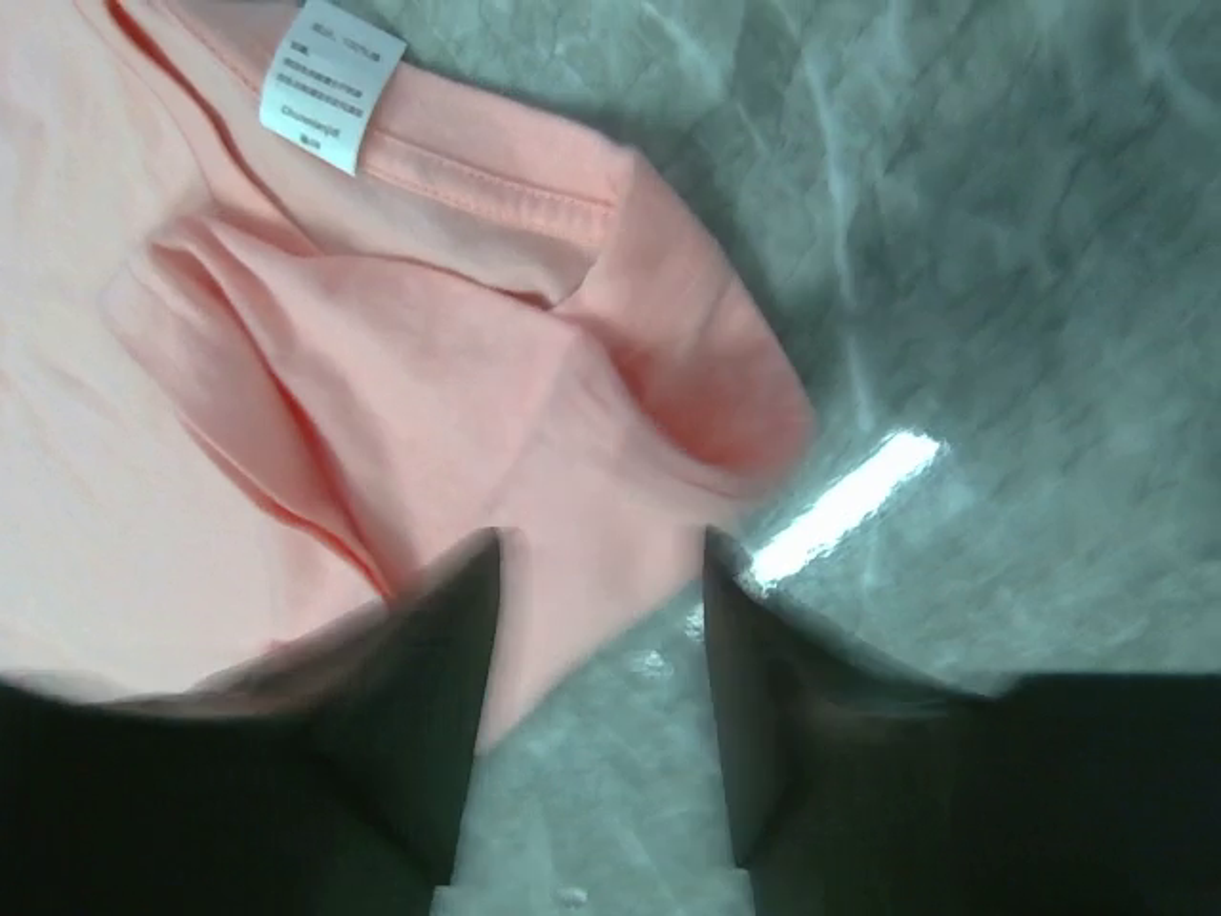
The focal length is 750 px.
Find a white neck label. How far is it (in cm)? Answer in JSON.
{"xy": [327, 86], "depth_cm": 18.0}
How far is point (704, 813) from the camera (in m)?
0.26
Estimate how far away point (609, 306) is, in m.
0.18
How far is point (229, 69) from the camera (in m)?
0.20
